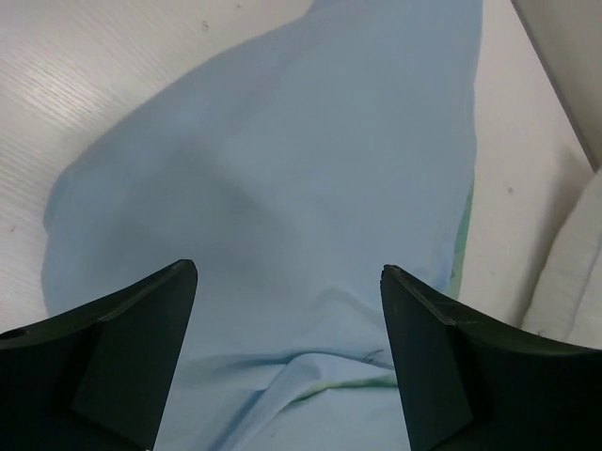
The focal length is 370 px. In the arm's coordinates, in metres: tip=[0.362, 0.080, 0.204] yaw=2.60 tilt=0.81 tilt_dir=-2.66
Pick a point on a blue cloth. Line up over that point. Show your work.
Blue cloth: pixel (306, 162)
Going straight down, the gripper lands at: (188, 207)
Error right in the picture: about 0.109 m
Error up in the picture: about 0.036 m
Picture right, in the arm's axes = (cos(yaw), sin(yaw)) = (cos(2.60), sin(2.60)) = (-0.857, 0.516)
Picture up, in the arm's axes = (-sin(yaw), cos(yaw)) = (-0.516, -0.857)
Move = error right * picture right + error up * picture up = 0.109 * (-0.857, 0.516) + 0.036 * (-0.516, -0.857) = (-0.112, 0.025) m
Goal = tip + move = (0.362, 0.080) + (-0.112, 0.025) = (0.250, 0.105) m
Distance to move = sqrt((-0.112)^2 + 0.025^2) = 0.115 m
Lined up already (within 0.02 m)? 0.115 >= 0.02, so no
